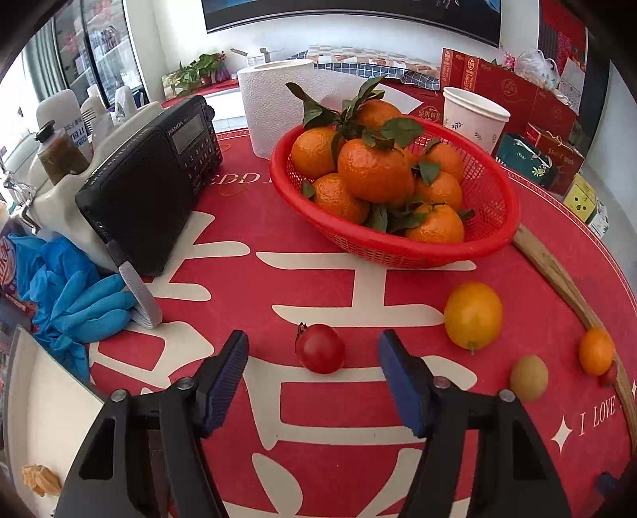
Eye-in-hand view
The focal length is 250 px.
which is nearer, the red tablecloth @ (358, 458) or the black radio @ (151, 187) red tablecloth
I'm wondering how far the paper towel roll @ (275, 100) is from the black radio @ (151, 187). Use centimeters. 12.9
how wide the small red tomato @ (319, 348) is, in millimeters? 23
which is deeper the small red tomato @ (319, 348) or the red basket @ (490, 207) red basket
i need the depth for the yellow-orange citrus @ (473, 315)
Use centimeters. 9.6
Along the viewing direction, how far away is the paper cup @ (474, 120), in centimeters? 14.7
